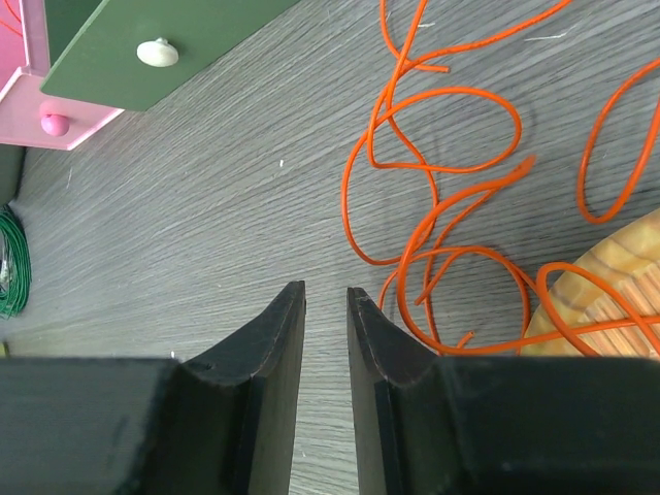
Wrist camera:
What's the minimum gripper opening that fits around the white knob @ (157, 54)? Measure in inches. roughly 0.8 inches
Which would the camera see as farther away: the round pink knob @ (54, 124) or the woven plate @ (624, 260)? the round pink knob
